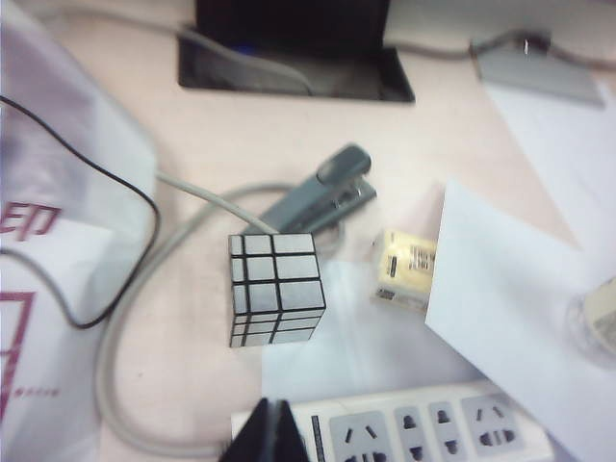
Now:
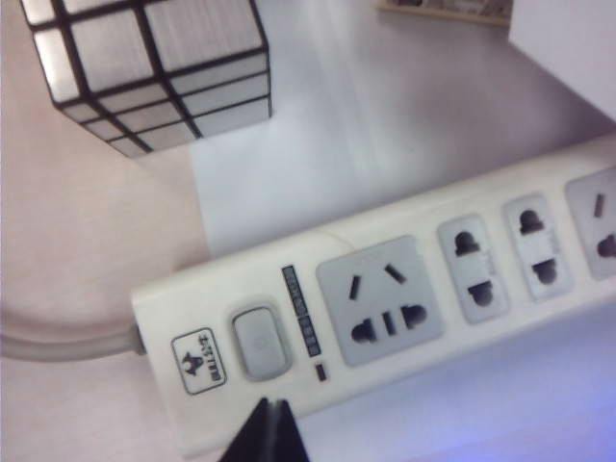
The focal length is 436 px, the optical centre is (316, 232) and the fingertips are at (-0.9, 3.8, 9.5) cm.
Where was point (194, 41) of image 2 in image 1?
[296, 299]
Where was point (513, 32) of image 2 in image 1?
[426, 319]
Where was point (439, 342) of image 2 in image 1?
out of view
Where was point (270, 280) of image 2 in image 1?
[304, 422]
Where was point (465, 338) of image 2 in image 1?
out of view
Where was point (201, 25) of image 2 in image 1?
[300, 294]
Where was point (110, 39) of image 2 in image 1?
[263, 292]
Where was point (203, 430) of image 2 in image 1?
out of view
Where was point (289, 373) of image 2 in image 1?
out of view
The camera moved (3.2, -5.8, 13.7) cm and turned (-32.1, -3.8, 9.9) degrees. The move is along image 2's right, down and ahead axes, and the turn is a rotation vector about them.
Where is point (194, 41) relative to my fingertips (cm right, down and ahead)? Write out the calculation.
Match in image 1: (296, 299)
Lens distortion: small
Without the rotation = (296, 299) rotated by (32.1, 3.8, -9.9) degrees = (315, 45)
Disparity in x = 315 − 194 = 121 px
Pixels from centre = 315 − 316 = -1 px
Depth = (focal length × move right − pixels from centre × move ahead) / disparity = (436 × 3.2 − (-1) × 13.7) / 121 = (1395.2 − (-13.7)) / 121 = 1408.9 / 121 = 11.6 cm
Right of the camera = (x − centre x) × depth / focal length = (194 − 316) × 11.6 / 436 = -3.2 cm
Down from the camera = (y − centre y) × depth / focal length = (41 − 232) × 11.6 / 436 = -5.1 cm
From the fingertips = (right, down, depth) − fingertips = (-3.2, -5.1, 11.6) − (-0.9, 3.8, 9.5) = (-2.3, -8.9, 2.1) cm
Would the fingertips close on that exact spot? no
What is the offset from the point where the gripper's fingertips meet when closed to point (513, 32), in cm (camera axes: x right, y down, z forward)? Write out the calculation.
Match in image 1: (426, 319)
Lens distortion: small
Without the rotation = (426, 319) rotated by (32.1, 3.8, -9.9) degrees = (458, 41)
Disparity in x = 458 − 513 = -55 px
Pixels from centre = 458 − 316 = 142 px
Depth = (focal length × move right − pixels from centre × move ahead) / disparity = (436 × 3.2 − 142 × 13.7) / (-55) = (1395.2 − 1945.4) / (-55) = -550.2 / (-55) = 10.0 cm
Right of the camera = (x − centre x) × depth / focal length = (513 − 316) × 10.0 / 436 = 4.5 cm
Down from the camera = (y − centre y) × depth / focal length = (32 − 232) × 10.0 / 436 = -4.6 cm
From the fingertips = (right, down, depth) − fingertips = (4.5, -4.6, 10.0) − (-0.9, 3.8, 9.5) = (5.4, -8.4, 0.5) cm
Would the fingertips close on that exact spot? no
